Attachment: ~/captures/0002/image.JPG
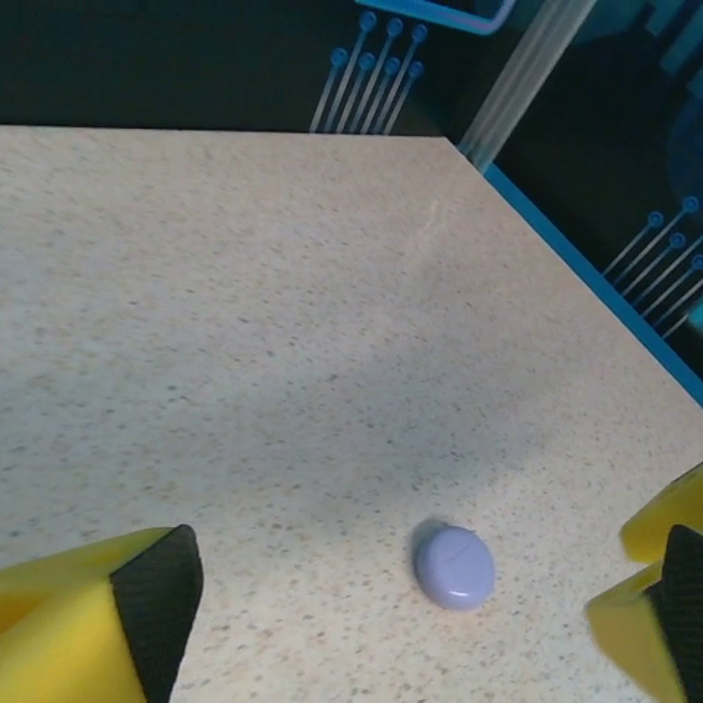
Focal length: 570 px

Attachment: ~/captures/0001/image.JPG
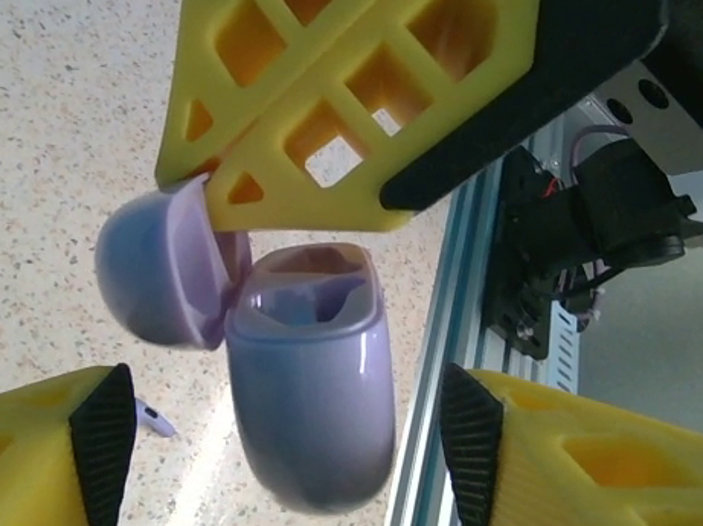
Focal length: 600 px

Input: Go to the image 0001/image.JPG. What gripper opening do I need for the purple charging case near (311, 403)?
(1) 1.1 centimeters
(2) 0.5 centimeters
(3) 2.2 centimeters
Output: (3) 2.2 centimeters
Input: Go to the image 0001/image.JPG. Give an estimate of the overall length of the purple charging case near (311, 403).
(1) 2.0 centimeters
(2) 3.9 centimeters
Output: (2) 3.9 centimeters
